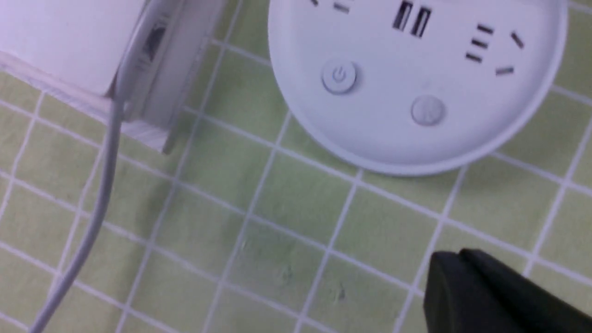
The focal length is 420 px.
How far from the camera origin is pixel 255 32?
22.8 cm

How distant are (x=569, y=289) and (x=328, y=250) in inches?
4.82

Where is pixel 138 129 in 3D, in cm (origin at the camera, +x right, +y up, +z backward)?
(-9.3, 2.5, -23.5)

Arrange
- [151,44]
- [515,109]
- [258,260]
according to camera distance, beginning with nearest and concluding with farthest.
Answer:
[515,109] → [151,44] → [258,260]

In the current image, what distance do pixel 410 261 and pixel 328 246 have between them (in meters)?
0.044

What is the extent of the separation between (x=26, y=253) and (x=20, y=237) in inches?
0.40

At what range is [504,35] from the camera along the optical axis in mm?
182

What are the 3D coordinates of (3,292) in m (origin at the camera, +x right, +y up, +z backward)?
(-0.183, -0.072, -0.254)

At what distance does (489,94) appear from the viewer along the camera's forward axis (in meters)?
0.184

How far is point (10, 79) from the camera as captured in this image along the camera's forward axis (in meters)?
0.250

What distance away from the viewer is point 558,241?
0.693 ft

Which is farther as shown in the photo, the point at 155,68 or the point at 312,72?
the point at 155,68

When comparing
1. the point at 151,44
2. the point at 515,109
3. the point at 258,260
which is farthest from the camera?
the point at 258,260

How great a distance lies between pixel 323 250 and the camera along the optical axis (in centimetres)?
22.7

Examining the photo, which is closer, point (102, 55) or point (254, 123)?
point (102, 55)

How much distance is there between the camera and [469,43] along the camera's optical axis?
18.4 centimetres

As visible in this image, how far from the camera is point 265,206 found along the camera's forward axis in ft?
0.753

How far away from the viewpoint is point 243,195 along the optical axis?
0.231 metres

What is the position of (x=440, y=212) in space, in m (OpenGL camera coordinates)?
(0.071, -0.020, -0.218)

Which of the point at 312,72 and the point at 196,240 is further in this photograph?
the point at 196,240

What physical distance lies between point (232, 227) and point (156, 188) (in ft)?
0.162

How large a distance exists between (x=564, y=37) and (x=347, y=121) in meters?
0.100

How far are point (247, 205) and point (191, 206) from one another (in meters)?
0.032
